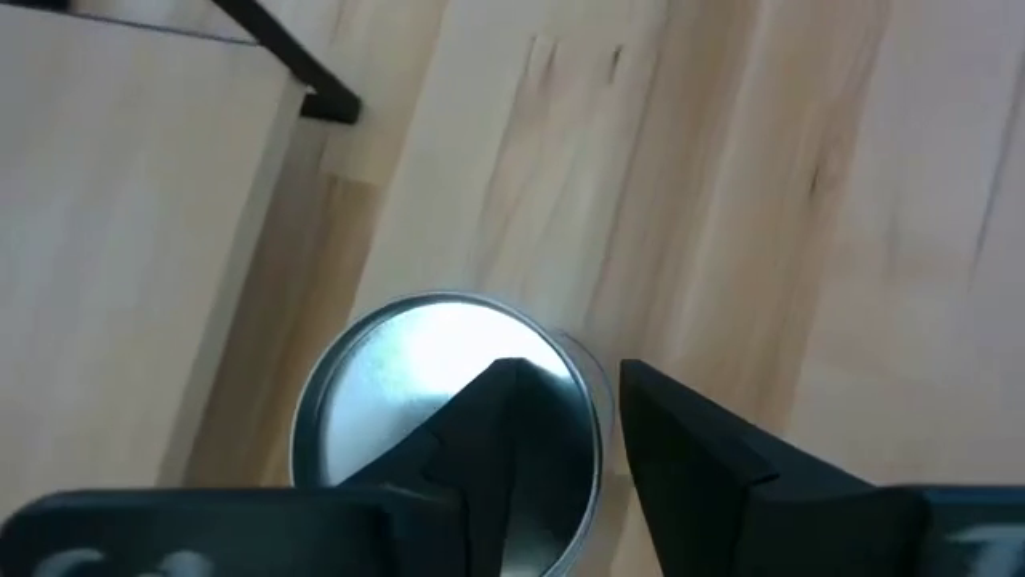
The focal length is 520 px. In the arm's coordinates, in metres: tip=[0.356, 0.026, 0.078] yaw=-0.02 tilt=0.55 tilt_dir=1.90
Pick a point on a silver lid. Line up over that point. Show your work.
Silver lid: pixel (402, 393)
Where the gripper would land: (565, 384)
Error right in the image ≈ -0.034 m
Error up in the image ≈ -0.002 m
Image right, in the arm's axes = (cos(yaw), sin(yaw)) = (cos(-0.02), sin(-0.02)) = (1.000, -0.020)
Image up, in the arm's axes = (-sin(yaw), cos(yaw)) = (0.020, 1.000)
Move = error right * image right + error up * image up = -0.034 * (1.000, -0.020) + (-0.002) * (0.020, 1.000) = (-0.034, -0.001) m
Target = tip + move = (0.356, 0.026) + (-0.034, -0.001) = (0.322, 0.025) m
Length of the move = sqrt((-0.034)^2 + (-0.001)^2) = 0.034 m
Lined up before the move (within 0.02 m)? 0.034 >= 0.02, so no
